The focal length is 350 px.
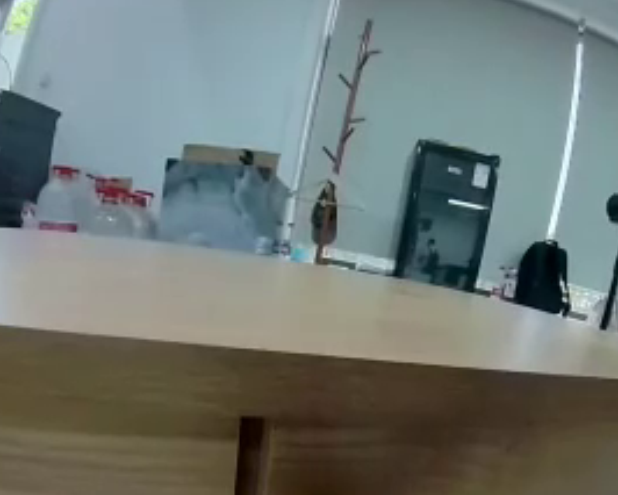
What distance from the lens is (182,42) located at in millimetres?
2292

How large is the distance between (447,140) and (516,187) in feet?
1.86

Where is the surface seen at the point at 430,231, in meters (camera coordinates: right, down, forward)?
(0.546, -0.087, 1.561)

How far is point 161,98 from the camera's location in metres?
2.29

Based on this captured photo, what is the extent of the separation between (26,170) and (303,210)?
1.71 meters

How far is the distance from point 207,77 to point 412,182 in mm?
1534

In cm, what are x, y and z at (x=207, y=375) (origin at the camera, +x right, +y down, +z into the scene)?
(-2.2, 2.6, 6.9)

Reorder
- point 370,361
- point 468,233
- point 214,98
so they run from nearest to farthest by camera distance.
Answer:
point 370,361
point 468,233
point 214,98

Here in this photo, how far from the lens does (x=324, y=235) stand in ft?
5.73

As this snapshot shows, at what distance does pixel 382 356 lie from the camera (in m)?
0.08

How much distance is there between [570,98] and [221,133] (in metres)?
2.42

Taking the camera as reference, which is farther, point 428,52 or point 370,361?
point 428,52

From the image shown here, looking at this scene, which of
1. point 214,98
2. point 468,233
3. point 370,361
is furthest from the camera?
point 214,98

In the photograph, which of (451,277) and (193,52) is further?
(193,52)

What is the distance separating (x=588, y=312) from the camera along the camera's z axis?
213.6 centimetres

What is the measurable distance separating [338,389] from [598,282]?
9.671ft

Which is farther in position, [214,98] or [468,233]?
[214,98]

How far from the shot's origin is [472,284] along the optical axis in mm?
1525

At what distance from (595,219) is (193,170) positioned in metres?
2.63

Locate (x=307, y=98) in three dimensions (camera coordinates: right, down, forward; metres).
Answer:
(-0.013, -0.939, 2.237)

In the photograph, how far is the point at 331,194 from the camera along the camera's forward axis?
5.800 feet

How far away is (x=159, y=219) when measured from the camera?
5.540 ft

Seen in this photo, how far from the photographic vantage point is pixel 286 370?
0.238ft
